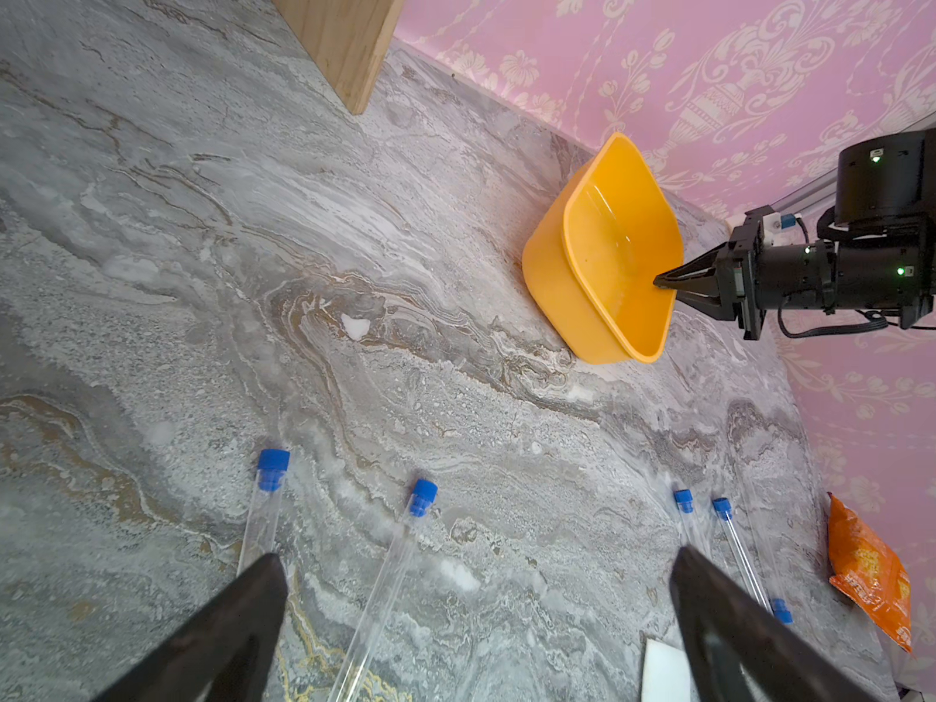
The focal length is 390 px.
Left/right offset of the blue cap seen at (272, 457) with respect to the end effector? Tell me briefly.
Probably 0.117 metres left.
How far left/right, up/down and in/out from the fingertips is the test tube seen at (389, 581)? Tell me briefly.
The fingertips need to go 0.055 metres left, 0.141 metres down and 0.091 metres forward.
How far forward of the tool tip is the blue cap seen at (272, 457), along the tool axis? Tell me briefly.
Roughly 0.110 metres ahead of the tips.
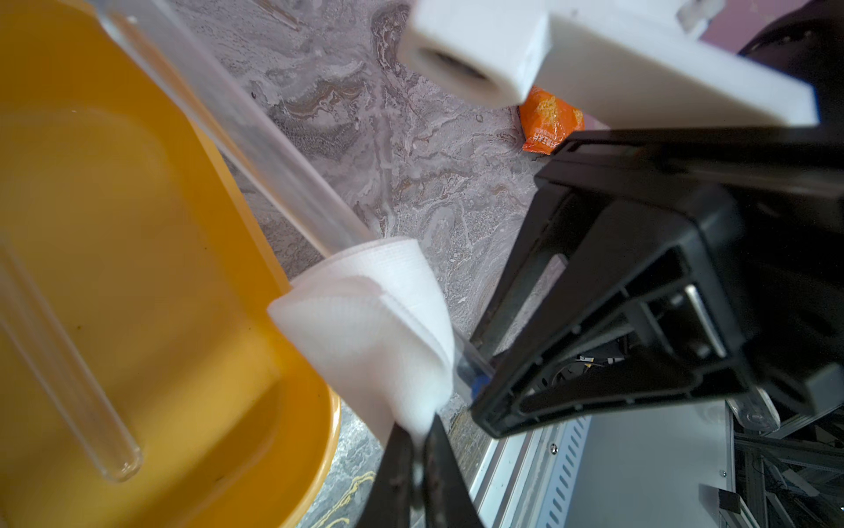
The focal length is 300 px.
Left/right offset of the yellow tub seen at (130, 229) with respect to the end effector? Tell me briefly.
Probably 0.164 metres left.
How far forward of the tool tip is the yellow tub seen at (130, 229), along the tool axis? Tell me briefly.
Roughly 0.095 metres ahead of the tips.
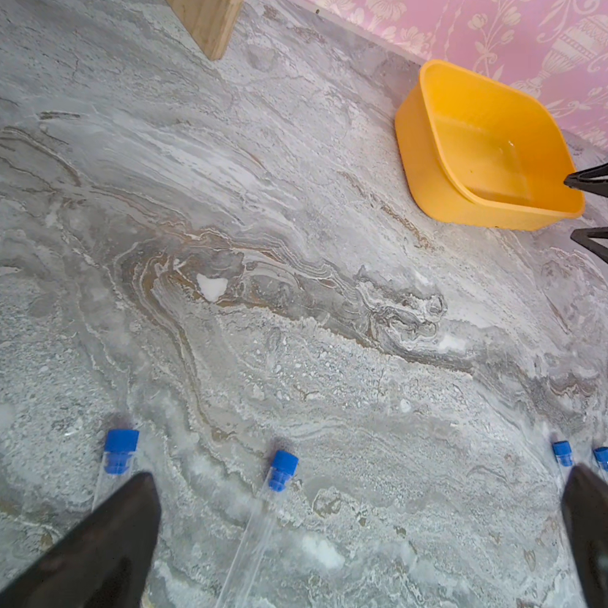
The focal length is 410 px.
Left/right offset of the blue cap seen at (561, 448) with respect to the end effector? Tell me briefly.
Probably 0.197 metres right.
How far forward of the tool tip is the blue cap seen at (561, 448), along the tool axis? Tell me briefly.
Roughly 0.220 metres ahead of the tips.
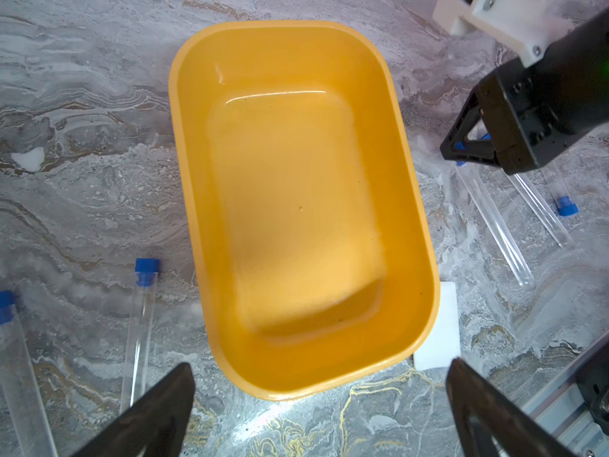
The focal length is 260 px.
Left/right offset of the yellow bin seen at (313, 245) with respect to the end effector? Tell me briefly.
Probably 0.008 metres left.
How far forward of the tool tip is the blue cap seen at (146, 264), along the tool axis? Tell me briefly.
Roughly 0.104 metres ahead of the tips.
